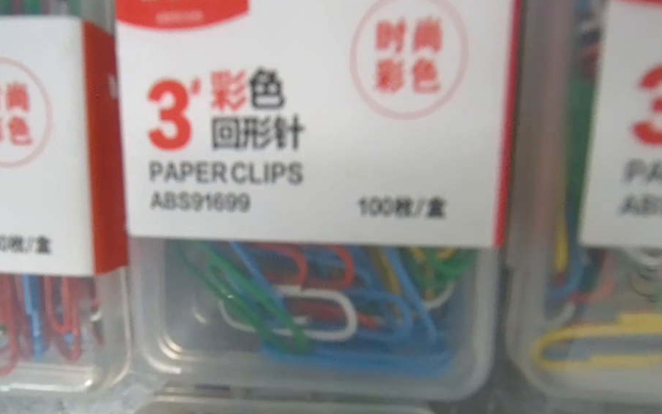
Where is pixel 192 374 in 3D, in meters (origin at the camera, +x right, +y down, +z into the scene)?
(-0.021, 0.024, 0.070)

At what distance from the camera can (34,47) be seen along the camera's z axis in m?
0.064

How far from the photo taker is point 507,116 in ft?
0.201

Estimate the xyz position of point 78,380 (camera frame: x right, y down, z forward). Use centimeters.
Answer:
(-4.0, 2.6, 7.1)

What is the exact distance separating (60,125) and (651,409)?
0.345ft

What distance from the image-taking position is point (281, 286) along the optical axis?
66 mm

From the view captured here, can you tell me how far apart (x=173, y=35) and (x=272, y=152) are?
1.9 cm

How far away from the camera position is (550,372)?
0.066 metres

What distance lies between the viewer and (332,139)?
0.203ft

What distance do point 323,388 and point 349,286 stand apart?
0.050 feet

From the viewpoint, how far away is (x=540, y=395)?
0.089 meters

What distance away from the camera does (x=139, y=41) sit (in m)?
0.063

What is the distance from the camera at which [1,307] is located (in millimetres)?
69

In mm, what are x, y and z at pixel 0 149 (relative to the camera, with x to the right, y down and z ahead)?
(-46, -7, 65)

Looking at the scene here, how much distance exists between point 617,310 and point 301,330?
4.0cm

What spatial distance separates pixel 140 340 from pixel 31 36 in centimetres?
4.1

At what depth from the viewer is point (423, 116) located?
0.200ft
